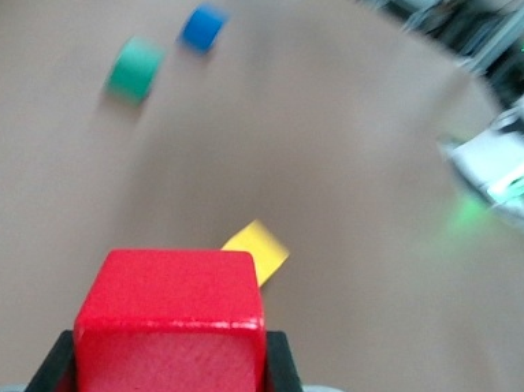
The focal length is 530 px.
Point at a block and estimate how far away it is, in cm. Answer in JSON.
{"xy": [168, 365], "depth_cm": 13.7}
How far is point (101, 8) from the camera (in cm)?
81.8
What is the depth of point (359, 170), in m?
0.83
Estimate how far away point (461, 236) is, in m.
0.84
